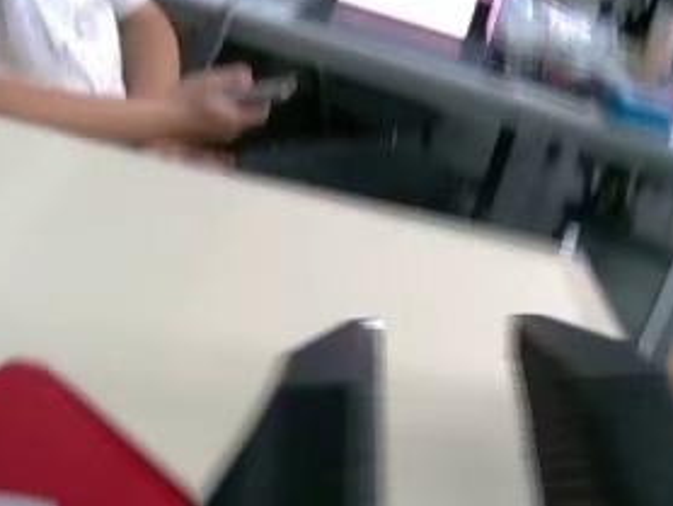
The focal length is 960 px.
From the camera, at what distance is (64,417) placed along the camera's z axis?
0.35 metres

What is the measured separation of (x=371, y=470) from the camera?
2.82 inches

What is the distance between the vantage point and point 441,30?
1.46 m

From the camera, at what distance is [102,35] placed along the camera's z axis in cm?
105.5

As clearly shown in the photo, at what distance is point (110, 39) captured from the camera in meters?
1.07

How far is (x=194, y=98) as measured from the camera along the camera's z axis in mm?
1033

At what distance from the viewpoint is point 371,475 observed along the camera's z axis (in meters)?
0.07
